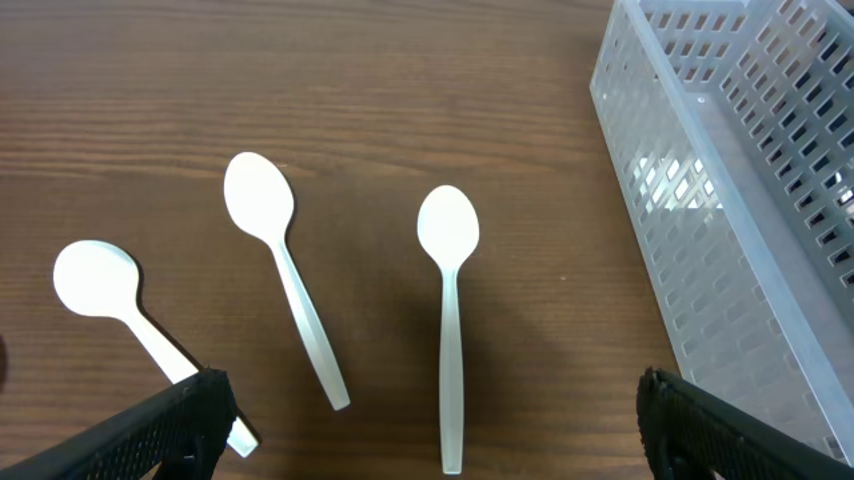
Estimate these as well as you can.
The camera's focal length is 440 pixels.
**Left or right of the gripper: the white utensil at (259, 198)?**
left

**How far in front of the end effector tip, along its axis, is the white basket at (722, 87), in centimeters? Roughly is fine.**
~29 centimeters

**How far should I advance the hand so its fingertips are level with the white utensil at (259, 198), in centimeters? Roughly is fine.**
~18 centimeters

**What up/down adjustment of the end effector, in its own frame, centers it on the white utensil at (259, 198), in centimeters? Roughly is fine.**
down: 2 centimeters

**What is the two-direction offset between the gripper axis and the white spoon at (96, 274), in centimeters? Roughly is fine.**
left: 18 centimeters, down: 5 centimeters

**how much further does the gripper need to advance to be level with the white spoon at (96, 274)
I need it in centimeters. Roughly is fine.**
~13 centimeters

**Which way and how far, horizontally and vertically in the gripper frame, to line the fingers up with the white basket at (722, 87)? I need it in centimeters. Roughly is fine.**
right: 23 centimeters, up: 3 centimeters

